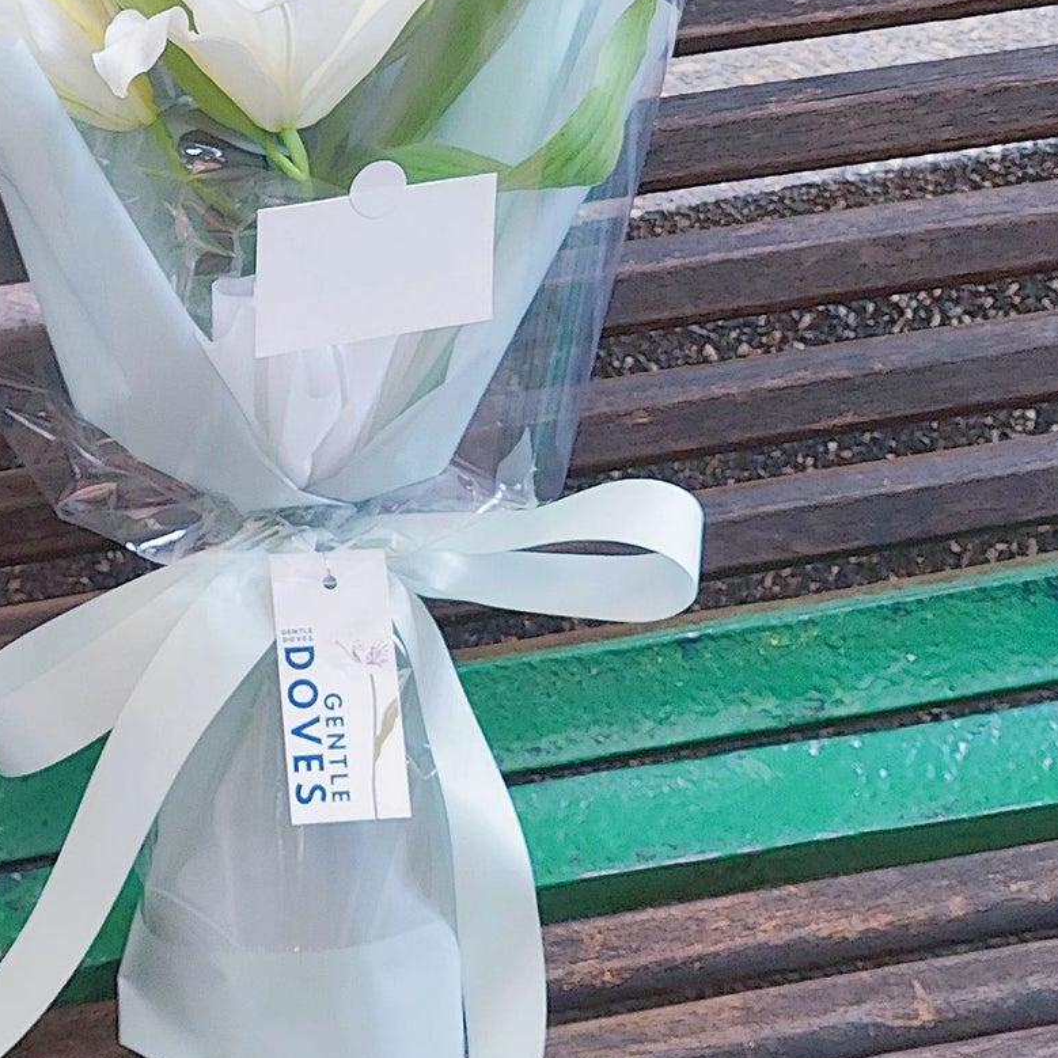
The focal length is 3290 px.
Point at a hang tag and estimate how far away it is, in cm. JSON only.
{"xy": [340, 689], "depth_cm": 112.4}
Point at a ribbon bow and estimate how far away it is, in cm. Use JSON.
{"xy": [148, 740], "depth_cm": 115.1}
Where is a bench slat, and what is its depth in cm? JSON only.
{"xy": [505, 694], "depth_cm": 137.5}
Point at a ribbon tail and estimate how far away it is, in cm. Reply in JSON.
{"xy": [484, 958], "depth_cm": 119.4}
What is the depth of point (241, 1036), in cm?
118.5
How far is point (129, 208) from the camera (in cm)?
110.5
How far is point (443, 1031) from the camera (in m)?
1.196
